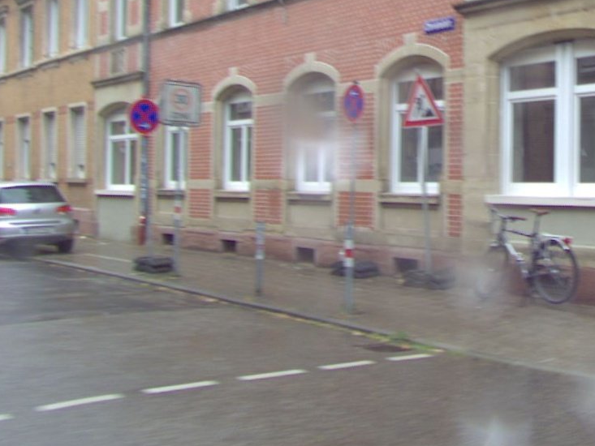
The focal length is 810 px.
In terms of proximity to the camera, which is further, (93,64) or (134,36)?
(93,64)

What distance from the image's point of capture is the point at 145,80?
19.5m

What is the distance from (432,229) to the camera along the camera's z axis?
11.7 meters

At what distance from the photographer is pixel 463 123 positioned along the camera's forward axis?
11094mm

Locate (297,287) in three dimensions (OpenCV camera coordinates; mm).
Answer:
(30, 871, 11637)

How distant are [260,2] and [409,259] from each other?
603 centimetres

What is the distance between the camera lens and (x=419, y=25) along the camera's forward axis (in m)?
11.8

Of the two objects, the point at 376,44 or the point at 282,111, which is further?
the point at 282,111

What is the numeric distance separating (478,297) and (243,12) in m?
8.40

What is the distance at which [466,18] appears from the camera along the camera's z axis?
10873mm

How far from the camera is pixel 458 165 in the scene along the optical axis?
36.8 feet

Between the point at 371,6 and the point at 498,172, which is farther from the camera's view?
the point at 371,6

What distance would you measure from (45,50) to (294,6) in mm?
12612

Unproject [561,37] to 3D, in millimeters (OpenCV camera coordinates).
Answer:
(3301, -2252, 9685)

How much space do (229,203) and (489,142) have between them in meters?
7.27

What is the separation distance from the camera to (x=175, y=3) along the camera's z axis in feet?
62.6

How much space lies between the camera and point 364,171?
43.0 ft

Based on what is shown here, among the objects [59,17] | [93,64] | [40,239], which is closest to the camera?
[40,239]

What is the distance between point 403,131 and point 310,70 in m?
2.47

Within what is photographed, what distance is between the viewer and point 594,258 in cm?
921

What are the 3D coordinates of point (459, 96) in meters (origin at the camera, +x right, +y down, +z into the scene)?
(2.28, -1.72, 11.19)

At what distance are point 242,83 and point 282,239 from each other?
330cm

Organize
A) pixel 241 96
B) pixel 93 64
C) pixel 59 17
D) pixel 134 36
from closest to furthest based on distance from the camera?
pixel 241 96 < pixel 134 36 < pixel 93 64 < pixel 59 17
